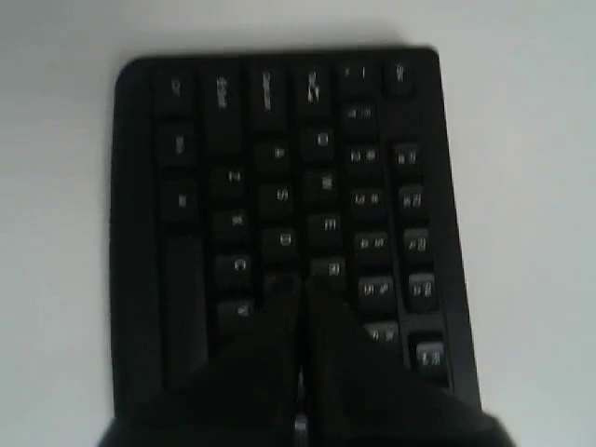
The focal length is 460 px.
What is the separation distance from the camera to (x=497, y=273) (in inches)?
8.34

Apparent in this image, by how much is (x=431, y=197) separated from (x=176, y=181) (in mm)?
105

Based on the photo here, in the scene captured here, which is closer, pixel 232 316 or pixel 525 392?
pixel 232 316

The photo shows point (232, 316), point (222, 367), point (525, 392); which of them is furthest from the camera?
point (525, 392)

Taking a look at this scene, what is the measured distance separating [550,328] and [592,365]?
0.085 ft

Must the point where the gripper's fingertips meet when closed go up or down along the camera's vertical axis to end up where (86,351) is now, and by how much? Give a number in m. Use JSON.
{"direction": "down", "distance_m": 0.027}

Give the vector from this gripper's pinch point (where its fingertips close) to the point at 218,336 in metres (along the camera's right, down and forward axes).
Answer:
(-0.032, 0.018, 0.060)

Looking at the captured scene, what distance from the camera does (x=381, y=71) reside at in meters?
0.197

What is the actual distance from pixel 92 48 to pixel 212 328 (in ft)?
0.434

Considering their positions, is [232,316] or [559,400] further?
[559,400]

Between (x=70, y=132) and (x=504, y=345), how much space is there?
0.214 metres

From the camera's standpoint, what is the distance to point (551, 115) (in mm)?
219

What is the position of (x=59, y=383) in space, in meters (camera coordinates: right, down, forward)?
(-0.097, 0.073, 0.189)

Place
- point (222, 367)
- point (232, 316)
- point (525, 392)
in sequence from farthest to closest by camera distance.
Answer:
point (525, 392) > point (232, 316) > point (222, 367)

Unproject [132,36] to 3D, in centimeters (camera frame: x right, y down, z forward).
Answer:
(-7.3, -7.5, 20.6)

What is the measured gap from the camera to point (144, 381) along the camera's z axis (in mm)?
179

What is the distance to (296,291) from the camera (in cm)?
10.4

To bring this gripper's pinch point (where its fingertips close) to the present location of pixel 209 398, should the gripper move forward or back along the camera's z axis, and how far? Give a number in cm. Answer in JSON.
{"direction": "back", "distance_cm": 5.8}

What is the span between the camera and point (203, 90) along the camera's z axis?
0.189 m

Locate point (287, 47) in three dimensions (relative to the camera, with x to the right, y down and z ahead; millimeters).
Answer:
(-5, -73, 213)

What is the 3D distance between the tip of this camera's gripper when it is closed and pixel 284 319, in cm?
3.1

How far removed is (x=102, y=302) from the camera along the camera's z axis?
19.4cm

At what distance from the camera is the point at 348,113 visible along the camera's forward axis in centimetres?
19.2

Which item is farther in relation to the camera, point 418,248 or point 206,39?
point 206,39

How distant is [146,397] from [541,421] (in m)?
0.172

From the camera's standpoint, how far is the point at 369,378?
68 mm

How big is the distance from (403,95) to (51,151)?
152mm
